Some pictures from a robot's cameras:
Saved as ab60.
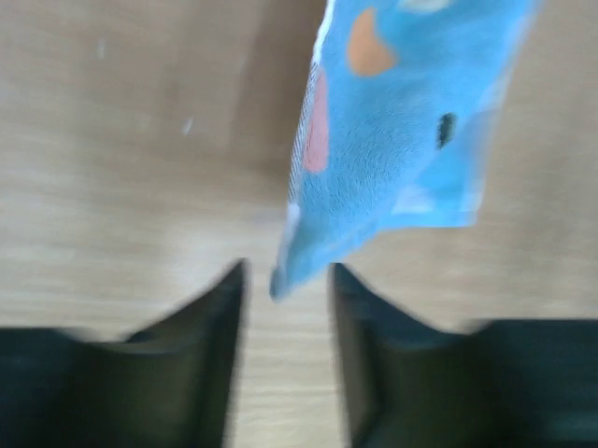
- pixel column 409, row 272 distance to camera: 31.5 centimetres
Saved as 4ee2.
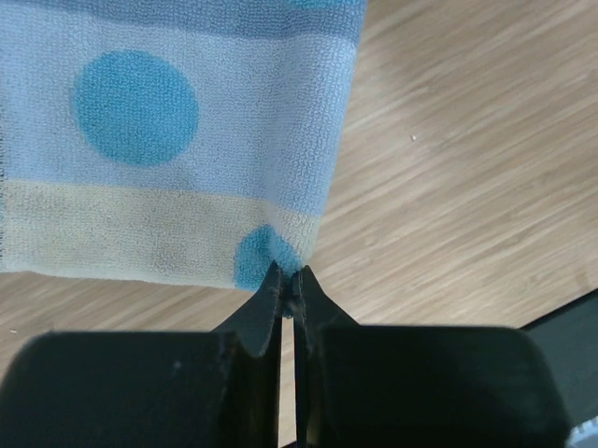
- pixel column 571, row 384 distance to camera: 25.1 centimetres
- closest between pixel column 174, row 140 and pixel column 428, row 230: pixel column 174, row 140
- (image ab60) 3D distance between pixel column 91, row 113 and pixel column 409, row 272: 26.3 centimetres
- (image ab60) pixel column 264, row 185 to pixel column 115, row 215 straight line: 10.0 centimetres
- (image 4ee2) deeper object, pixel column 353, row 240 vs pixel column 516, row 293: pixel column 516, row 293
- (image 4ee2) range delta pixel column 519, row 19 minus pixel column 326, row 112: 3.2 centimetres
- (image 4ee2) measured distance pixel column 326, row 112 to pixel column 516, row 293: 17.2 centimetres
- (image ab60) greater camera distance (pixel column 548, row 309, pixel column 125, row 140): pixel column 548, row 309
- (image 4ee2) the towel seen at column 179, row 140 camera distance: 14.6 centimetres
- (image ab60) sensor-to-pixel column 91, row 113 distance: 21.7 centimetres
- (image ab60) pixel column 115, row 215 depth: 23.5 centimetres
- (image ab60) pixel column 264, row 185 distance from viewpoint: 25.9 centimetres
